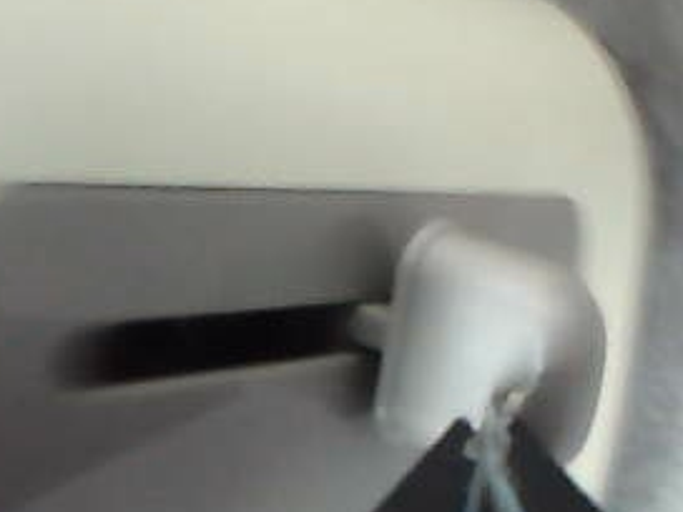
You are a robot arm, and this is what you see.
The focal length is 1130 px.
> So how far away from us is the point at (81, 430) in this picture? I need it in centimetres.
roughly 12.0 centimetres
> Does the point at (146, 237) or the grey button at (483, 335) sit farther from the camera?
the grey button at (483, 335)
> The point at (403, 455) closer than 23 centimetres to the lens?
yes
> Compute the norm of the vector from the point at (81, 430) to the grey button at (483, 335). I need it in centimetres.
roughly 4.9 centimetres
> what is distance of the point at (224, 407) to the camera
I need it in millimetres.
roughly 132 millimetres
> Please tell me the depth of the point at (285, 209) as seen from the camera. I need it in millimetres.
roughly 134 millimetres
